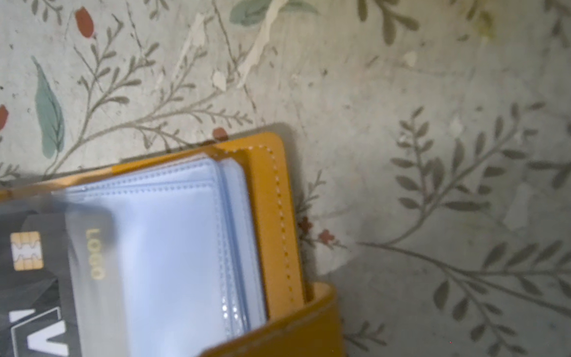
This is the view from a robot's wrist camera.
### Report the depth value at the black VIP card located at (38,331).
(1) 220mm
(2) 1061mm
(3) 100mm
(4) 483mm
(3)

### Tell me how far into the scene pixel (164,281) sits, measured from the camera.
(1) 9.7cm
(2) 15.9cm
(1)

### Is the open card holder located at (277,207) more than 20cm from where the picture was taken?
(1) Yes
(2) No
(2)

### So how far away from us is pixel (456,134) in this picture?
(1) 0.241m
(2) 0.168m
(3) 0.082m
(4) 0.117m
(3)

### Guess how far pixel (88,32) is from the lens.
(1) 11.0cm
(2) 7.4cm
(1)

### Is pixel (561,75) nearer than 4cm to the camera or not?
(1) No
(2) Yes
(1)

